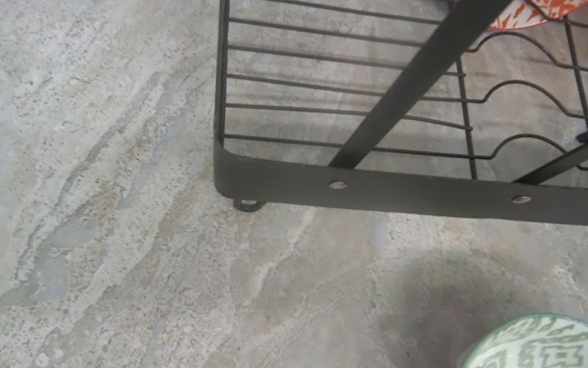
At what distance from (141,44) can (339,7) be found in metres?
0.134

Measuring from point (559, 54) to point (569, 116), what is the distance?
0.047m

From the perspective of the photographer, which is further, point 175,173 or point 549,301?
point 549,301

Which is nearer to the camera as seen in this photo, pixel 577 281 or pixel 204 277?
pixel 204 277

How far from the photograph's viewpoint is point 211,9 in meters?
0.276

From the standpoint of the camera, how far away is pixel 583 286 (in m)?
0.275

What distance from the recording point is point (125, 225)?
223 mm

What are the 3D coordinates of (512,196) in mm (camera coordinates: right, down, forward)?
(107, 7, 214)

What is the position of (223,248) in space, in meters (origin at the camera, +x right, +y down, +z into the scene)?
(-0.039, 0.034, 0.231)

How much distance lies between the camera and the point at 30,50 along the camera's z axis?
0.241 m

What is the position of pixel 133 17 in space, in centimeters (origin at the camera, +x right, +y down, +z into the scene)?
(-10.0, -9.5, 26.2)

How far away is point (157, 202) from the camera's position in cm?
23.1

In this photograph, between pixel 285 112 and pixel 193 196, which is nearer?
pixel 193 196

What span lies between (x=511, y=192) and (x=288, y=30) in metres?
0.164

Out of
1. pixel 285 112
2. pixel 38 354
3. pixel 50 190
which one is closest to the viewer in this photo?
pixel 38 354

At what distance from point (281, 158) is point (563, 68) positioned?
227 millimetres

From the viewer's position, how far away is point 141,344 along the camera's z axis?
20.7 centimetres

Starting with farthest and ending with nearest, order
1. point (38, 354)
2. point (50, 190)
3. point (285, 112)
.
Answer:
1. point (285, 112)
2. point (50, 190)
3. point (38, 354)

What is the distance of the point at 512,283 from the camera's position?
0.869 feet

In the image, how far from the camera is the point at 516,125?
0.300 metres

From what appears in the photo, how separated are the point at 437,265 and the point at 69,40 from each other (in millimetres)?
251

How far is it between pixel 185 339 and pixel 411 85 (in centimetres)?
15.9

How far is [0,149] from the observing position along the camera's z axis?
0.221m
